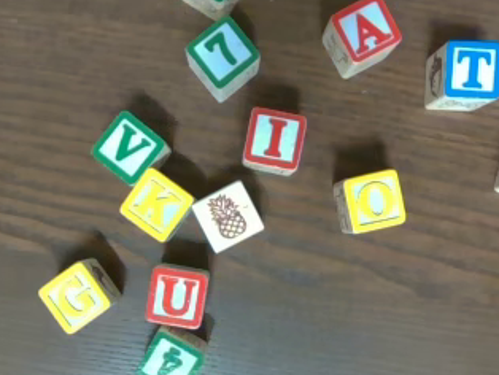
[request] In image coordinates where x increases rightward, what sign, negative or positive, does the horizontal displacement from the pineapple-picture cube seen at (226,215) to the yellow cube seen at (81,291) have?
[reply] negative
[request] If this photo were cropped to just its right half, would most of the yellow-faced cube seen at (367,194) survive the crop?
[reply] yes
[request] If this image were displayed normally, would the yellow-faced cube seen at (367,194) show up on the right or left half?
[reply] right
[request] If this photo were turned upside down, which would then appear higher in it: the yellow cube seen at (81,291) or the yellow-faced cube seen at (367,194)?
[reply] the yellow cube
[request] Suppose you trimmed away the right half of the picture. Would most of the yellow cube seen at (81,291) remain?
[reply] yes
